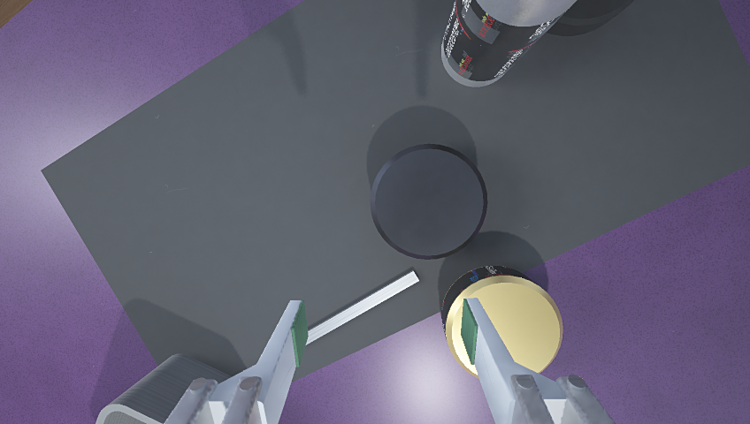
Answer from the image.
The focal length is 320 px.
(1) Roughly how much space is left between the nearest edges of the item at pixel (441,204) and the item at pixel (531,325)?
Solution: about 2.6 cm
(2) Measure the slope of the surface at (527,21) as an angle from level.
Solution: about 90°
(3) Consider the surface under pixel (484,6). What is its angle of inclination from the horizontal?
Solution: about 89°
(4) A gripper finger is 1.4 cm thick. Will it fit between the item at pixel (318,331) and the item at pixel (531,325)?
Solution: yes
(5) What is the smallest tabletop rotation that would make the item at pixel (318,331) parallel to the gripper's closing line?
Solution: about 31°
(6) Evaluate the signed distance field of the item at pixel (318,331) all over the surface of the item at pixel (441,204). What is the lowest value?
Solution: about 1.8 cm
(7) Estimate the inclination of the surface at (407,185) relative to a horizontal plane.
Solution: about 0°
